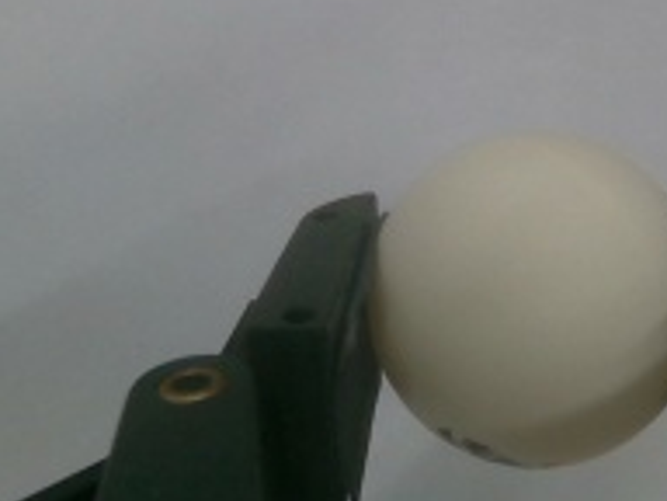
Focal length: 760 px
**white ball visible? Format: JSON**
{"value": true}

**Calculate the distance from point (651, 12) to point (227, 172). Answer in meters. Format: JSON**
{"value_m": 0.160}

